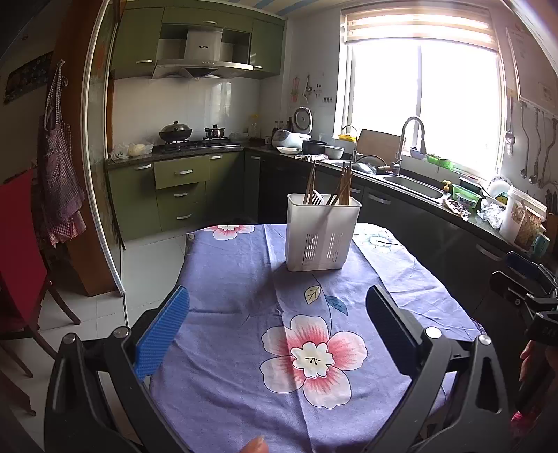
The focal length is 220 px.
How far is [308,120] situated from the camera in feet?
5.721

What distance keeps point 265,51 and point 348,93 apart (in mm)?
1018

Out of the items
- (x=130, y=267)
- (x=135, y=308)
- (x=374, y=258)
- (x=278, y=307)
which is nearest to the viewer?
(x=278, y=307)

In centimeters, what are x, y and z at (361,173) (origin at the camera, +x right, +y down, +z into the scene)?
(47.8, -31.3, 112.7)

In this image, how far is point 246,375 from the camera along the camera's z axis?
0.247 m

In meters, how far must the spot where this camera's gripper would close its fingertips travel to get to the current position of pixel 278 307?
0.261

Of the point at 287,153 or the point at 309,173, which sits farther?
the point at 287,153

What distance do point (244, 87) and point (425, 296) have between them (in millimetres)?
2672

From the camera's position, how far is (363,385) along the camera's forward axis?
0.228 meters

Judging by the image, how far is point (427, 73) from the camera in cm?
98.3

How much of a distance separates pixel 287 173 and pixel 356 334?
135.6 cm

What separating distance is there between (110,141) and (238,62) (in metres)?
1.574

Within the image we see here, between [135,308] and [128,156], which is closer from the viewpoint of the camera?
[135,308]

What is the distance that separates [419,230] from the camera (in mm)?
845

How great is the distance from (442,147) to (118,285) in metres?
2.452

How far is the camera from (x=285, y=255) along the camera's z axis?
51.4 cm

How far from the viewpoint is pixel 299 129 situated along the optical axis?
6.165ft

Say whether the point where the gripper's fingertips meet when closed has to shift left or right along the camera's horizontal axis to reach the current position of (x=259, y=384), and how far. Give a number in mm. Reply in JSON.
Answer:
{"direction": "left", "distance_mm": 24}

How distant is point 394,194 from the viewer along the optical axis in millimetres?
909

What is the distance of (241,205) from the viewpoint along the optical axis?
87.07 inches

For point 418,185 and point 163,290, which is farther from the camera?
point 163,290

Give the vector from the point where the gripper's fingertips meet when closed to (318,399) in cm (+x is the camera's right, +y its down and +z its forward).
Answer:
(5.5, 19.3, 8.4)

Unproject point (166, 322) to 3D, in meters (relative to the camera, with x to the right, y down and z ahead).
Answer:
(-0.052, 0.044, 0.084)

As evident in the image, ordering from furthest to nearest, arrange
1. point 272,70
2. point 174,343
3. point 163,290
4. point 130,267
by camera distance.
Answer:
point 272,70 → point 130,267 → point 163,290 → point 174,343

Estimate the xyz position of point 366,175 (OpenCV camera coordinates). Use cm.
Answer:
(49.4, -29.2, 109.6)

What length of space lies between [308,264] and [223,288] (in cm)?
18.9

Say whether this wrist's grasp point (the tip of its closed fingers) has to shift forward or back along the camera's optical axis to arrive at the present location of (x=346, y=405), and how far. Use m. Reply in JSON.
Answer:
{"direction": "forward", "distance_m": 0.073}
